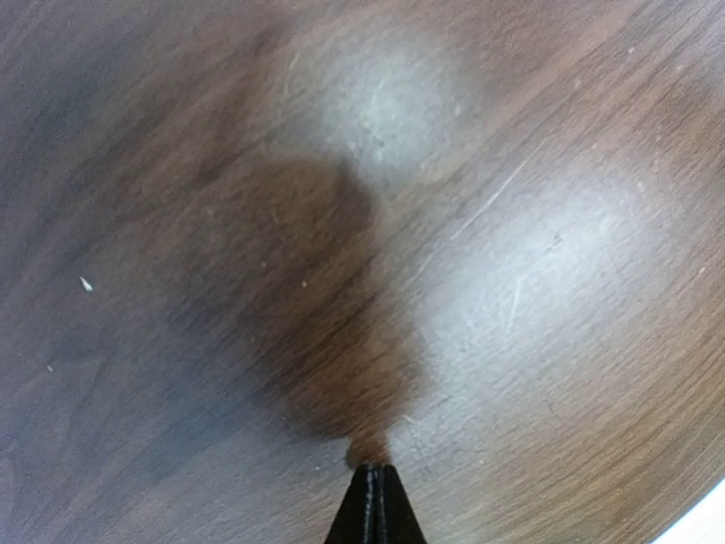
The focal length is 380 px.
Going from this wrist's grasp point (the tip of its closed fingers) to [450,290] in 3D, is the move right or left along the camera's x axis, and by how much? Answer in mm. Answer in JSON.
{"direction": "right", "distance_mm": 19}

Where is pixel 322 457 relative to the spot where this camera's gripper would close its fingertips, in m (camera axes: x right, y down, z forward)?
(-0.016, 0.000, 0.015)

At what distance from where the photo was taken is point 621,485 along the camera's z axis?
128 mm

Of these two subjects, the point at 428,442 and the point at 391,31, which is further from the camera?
the point at 428,442

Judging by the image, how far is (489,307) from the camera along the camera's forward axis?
98 millimetres

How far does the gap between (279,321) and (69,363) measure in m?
0.07

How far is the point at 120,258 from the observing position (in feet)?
0.29

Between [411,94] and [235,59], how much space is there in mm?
43

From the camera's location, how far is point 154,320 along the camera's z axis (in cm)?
9.2

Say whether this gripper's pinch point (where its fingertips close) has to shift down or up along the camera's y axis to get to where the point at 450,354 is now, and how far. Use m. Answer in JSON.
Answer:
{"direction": "up", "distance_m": 0.034}

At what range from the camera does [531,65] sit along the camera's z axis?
8.1cm

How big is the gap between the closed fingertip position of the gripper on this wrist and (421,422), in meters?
0.02

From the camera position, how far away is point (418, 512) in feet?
0.39

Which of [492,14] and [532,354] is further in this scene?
[532,354]

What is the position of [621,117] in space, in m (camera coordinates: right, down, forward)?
(0.071, -0.047, 0.086)

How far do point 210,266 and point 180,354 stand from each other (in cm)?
2.7

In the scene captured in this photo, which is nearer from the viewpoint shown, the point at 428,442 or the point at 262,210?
the point at 262,210

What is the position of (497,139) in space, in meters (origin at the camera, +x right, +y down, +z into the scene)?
(0.031, -0.035, 0.086)

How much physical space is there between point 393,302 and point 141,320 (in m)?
0.07

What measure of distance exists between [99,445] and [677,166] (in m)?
0.22

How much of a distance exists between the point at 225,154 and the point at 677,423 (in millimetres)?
194

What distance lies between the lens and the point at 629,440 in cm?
11.9

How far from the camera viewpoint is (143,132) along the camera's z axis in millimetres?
79

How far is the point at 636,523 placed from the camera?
0.14 meters

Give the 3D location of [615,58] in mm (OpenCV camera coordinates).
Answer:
(70, -65, 81)
